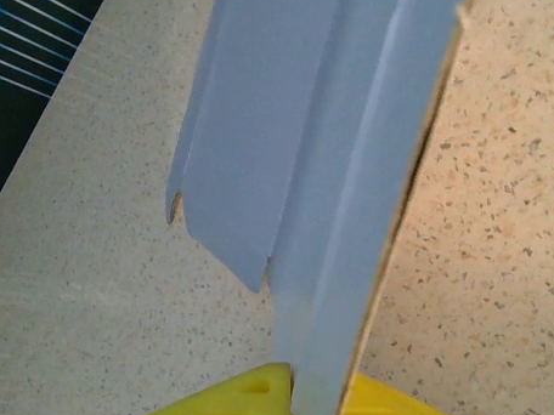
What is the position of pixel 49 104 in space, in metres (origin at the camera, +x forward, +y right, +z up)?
(0.571, -0.272, 0.122)

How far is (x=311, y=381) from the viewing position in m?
0.068

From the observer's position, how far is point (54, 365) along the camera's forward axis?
423 mm

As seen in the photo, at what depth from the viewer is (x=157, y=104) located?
400 mm

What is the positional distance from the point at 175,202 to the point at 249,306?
11.2 cm

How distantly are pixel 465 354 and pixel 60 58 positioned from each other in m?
0.569

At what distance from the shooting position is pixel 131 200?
0.395 m

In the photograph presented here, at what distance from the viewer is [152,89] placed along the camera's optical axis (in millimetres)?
412

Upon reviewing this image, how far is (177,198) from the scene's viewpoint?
13.80 inches

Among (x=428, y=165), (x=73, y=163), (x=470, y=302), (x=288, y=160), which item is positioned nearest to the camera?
(x=470, y=302)

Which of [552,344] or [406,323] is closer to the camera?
[552,344]

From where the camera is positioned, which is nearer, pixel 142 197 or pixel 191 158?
pixel 191 158

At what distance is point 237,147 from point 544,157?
0.174m

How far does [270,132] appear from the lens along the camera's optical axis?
0.889 feet

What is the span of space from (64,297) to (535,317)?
0.394 metres

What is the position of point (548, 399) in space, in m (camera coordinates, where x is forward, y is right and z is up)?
(0.168, 0.100, -0.071)

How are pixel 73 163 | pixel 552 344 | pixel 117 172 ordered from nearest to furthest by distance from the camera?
pixel 552 344 → pixel 117 172 → pixel 73 163

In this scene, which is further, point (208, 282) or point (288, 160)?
point (208, 282)

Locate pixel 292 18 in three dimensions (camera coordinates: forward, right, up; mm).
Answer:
(265, 9, 105)

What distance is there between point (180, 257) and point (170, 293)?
0.026m

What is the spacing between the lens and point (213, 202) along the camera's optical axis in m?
0.314

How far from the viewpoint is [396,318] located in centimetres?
21.5

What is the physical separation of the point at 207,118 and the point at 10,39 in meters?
0.352
